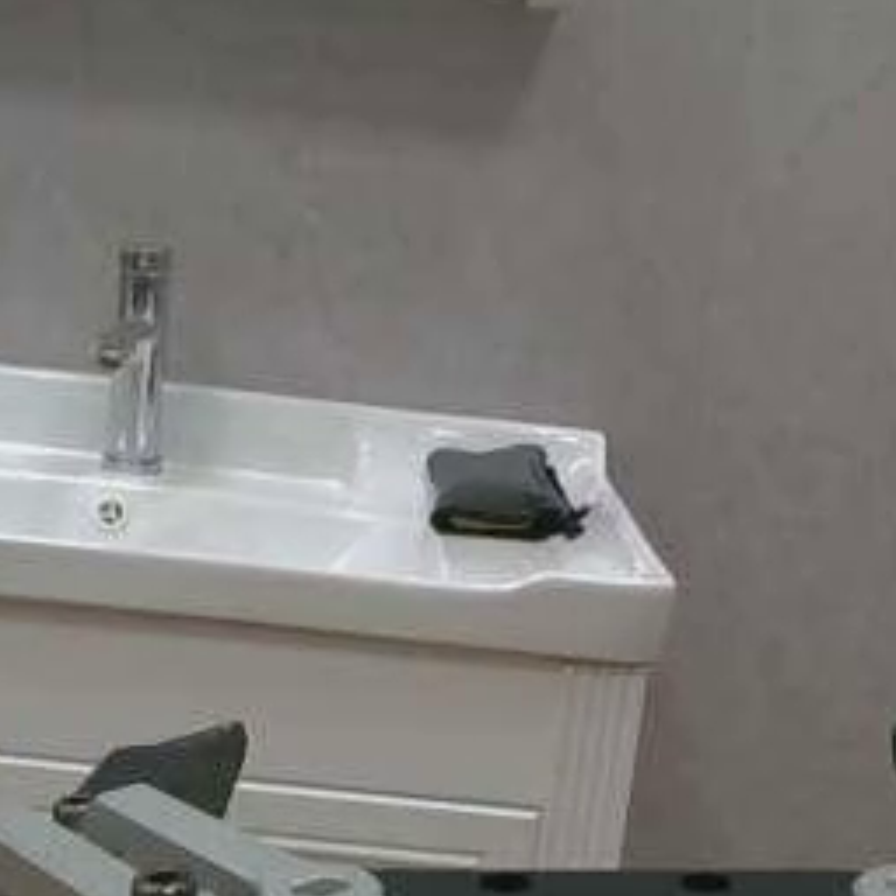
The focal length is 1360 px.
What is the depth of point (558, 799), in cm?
83.6
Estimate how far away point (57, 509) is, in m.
1.100
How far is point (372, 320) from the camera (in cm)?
121.0
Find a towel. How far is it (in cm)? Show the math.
Location: (505, 491)
Endpoints: (430, 496), (566, 489)
Size in pixels = sqrt((566 - 430)**2 + (496 - 489)**2) = 136 px
True size ~ 11.1 cm
Distance from the camera = focal length * true size / size in pixels = 1360 * 11.1 / 136 = 111.0 cm
